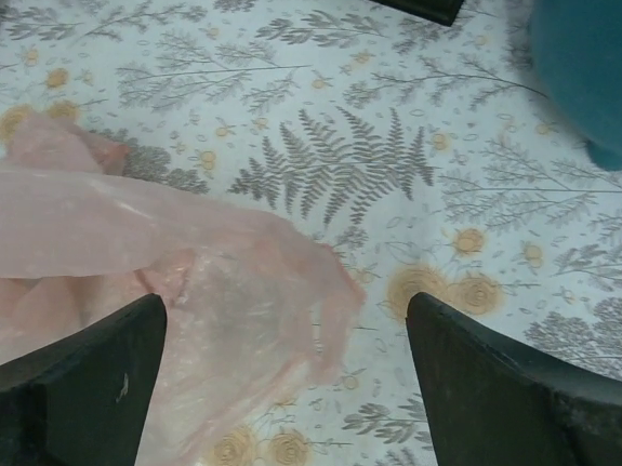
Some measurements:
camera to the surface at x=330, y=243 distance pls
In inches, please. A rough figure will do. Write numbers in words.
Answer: fourteen inches
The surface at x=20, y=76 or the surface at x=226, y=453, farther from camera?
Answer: the surface at x=20, y=76
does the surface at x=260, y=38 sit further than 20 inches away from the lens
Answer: no
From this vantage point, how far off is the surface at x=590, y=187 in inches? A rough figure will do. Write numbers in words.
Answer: fourteen inches
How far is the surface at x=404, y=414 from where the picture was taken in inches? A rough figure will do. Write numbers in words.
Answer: thirteen inches
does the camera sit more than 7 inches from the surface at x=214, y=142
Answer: yes
